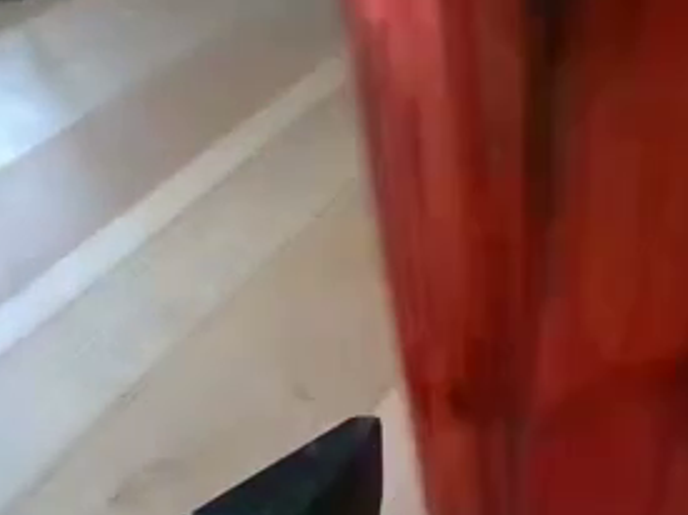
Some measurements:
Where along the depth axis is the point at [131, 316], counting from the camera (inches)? 7.5 in
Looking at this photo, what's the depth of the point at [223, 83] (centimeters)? 26.8 cm
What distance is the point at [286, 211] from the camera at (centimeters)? 21.3 cm
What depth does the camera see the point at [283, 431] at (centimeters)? 15.9 cm
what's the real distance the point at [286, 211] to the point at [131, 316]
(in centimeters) 4.7 cm
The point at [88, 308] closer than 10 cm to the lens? No
